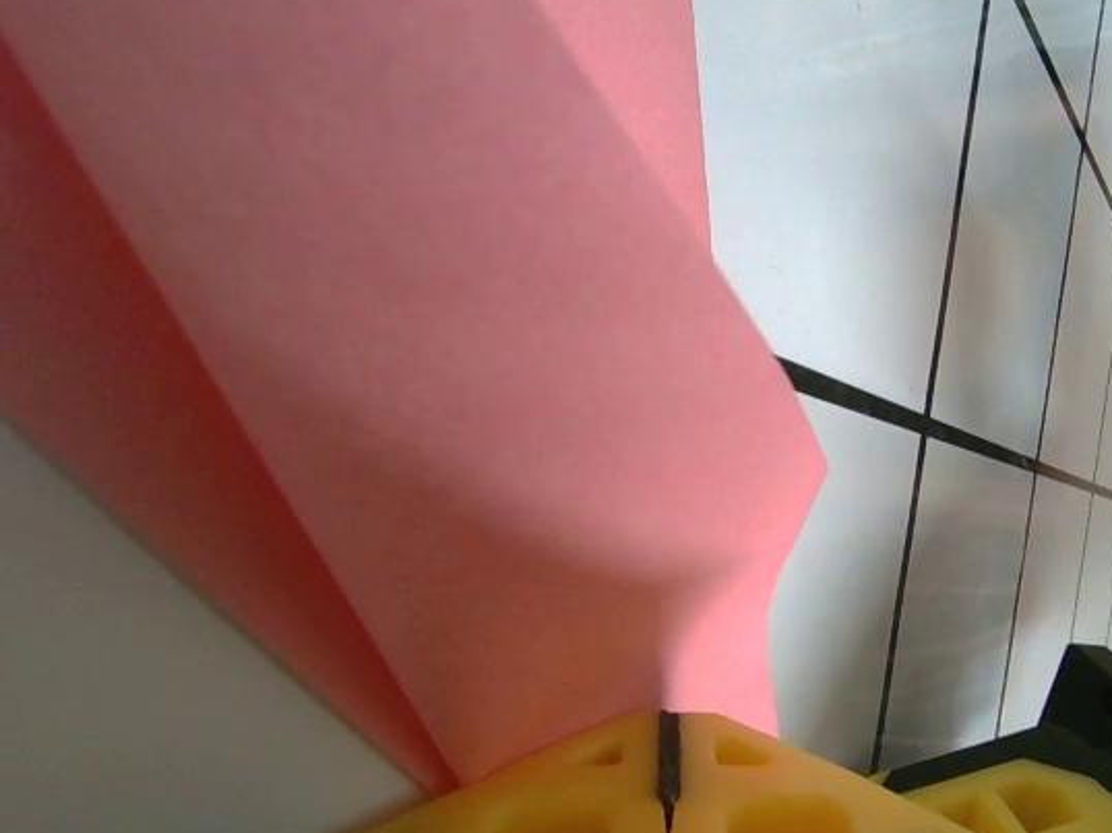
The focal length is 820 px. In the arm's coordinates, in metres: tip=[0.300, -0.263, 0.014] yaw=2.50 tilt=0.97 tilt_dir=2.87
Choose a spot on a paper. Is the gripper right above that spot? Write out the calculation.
Paper: at (416, 327)
Where the gripper would land: (622, 735)
Gap right in the picture ~ -0.027 m
Gap up in the picture ~ 0.048 m
Picture right, in the arm's axes = (cos(yaw), sin(yaw)) = (cos(2.50), sin(2.50)) = (-0.801, 0.598)
Picture up, in the arm's axes = (-sin(yaw), cos(yaw)) = (-0.598, -0.801)
Move = gap right * picture right + gap up * picture up = -0.027 * (-0.801, 0.598) + 0.048 * (-0.598, -0.801) = (-0.007, -0.055) m
Target = tip + move = (0.300, -0.263) + (-0.007, -0.055) = (0.293, -0.318) m
Length of the move = sqrt((-0.007)**2 + (-0.055)**2) = 0.055 m
Lined up (within 0.02 m)? 0.055 >= 0.02, so no
